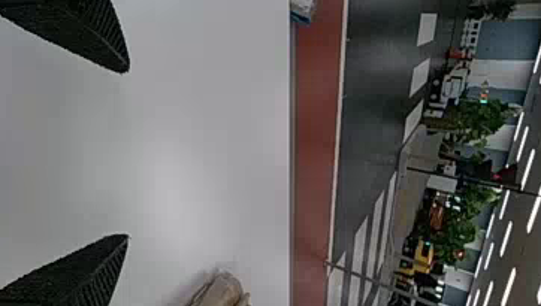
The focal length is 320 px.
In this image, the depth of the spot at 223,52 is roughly 0.4 m.
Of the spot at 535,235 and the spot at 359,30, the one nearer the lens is the spot at 359,30.
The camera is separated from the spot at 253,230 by 0.5 m.
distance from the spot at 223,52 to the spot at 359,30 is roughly 3.1 m
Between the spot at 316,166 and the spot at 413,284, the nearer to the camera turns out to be the spot at 316,166.
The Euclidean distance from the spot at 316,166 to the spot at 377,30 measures 1.8 m.
